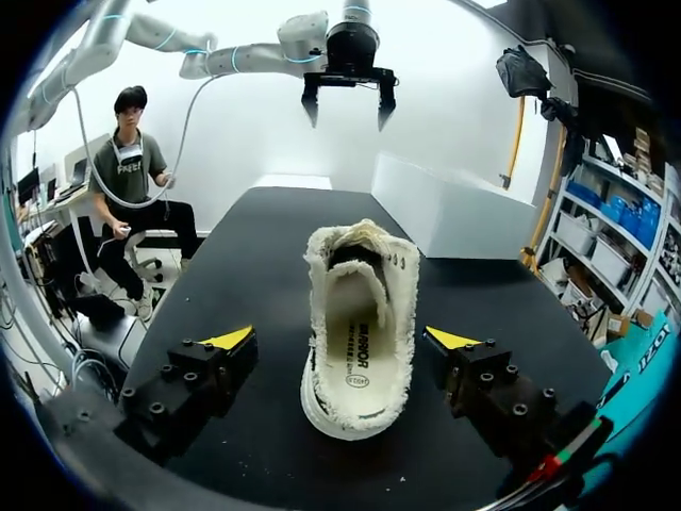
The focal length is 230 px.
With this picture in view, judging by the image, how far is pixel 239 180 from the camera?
1.464 m

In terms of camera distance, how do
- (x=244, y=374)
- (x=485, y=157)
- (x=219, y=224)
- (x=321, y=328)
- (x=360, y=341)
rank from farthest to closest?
(x=485, y=157)
(x=219, y=224)
(x=360, y=341)
(x=321, y=328)
(x=244, y=374)

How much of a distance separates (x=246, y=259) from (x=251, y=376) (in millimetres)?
187

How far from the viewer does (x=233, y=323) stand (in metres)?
0.204

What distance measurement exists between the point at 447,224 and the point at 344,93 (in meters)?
1.339

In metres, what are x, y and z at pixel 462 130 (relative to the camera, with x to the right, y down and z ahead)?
(0.916, -0.936, 1.337)

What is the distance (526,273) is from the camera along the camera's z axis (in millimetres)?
377

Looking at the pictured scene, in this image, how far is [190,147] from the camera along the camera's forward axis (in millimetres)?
1260

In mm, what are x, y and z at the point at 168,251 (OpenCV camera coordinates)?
(-1462, -13, 1477)

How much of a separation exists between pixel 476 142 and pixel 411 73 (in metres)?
0.727

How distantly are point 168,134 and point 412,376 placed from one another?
2.013 m

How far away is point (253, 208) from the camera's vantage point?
0.481 meters

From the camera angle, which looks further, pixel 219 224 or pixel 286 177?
pixel 286 177

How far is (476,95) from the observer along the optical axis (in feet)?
3.848

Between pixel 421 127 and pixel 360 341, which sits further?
pixel 421 127

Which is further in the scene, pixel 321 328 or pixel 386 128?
pixel 386 128

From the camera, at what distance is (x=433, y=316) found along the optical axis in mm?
249

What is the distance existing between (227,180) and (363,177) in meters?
1.008

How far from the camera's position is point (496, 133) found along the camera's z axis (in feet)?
4.325

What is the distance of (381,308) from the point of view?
6.79 inches

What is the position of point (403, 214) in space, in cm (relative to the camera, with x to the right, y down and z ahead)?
(13.2, -8.3, 46.3)

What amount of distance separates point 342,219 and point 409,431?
16.07 inches

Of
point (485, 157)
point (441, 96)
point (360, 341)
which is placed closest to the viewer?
point (360, 341)
